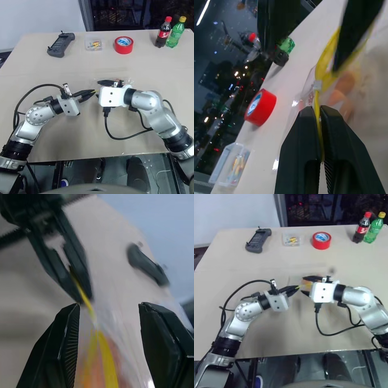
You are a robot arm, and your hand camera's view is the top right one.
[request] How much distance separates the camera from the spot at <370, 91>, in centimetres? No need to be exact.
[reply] I'd estimate 18 centimetres.
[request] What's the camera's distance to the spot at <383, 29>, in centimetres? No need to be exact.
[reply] Depth: 22 centimetres.
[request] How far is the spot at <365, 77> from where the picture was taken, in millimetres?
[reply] 202 millimetres from the camera.
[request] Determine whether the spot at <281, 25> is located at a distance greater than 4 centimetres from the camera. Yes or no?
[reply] yes
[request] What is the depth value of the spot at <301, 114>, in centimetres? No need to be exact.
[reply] 8 centimetres.
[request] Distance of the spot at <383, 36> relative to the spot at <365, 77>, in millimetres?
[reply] It comes to 69 millimetres.
